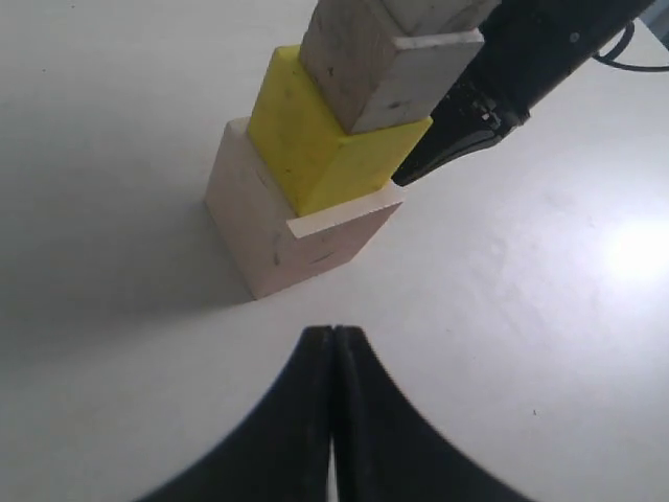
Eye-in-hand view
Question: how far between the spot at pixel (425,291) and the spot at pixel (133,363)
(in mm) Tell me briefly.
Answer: Roughly 206 mm in a straight line.

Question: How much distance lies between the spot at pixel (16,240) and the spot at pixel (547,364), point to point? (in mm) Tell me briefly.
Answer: roughly 364 mm

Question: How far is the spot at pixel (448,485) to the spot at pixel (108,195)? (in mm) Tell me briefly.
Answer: Best guess: 309 mm.

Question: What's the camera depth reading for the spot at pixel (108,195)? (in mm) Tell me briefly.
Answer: The camera is 324 mm from the spot at pixel (108,195).

